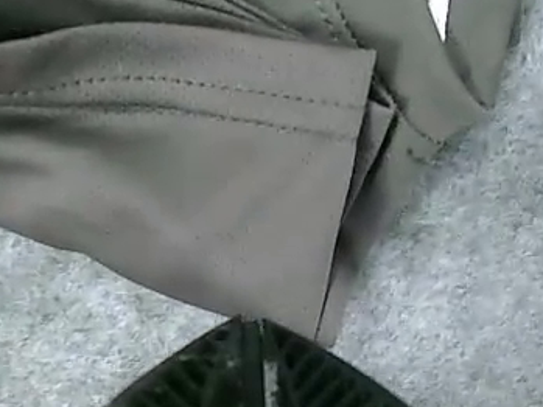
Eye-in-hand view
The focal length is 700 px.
Q: Estimate the distance from the camera to the spot at (212,20). Report lengths in metres.
A: 0.153 m
Q: Estimate the distance from the camera to the spot at (63,140). Report lengths in metres.
A: 0.156 m
Q: For the spot at (478,6) and the spot at (521,174), which is farther from the camera?
A: the spot at (521,174)
Q: Quick one: depth of the spot at (67,177)? Report lengths in metres.
A: 0.156 m
Q: need distance the spot at (63,140) to the spot at (268,78)
Report lengths in metres.
A: 0.046 m
